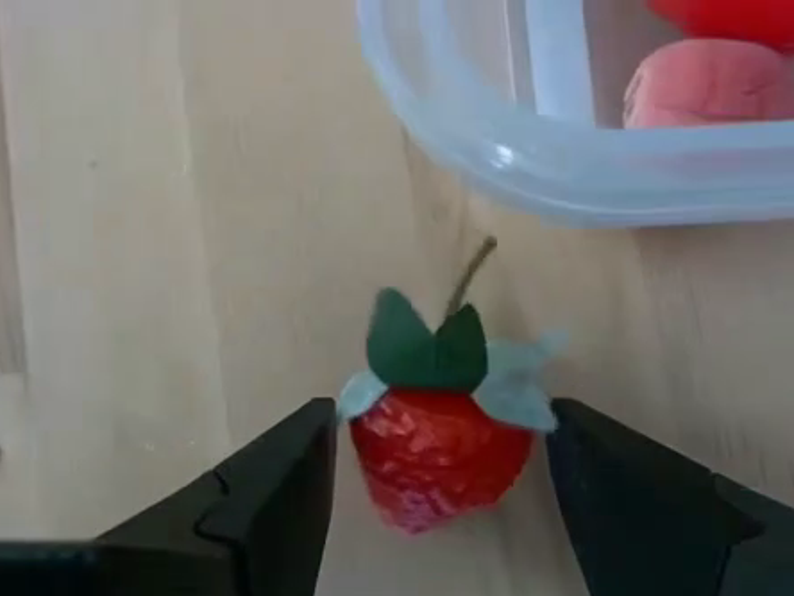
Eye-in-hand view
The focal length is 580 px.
- L/R offset to the toy strawberry at (x=442, y=408) from the tips?
- 0.003 m to the left
- Which way in the onboard image, up or down, gets the tool pointing at the toy strawberry at (x=442, y=408)?
- Up
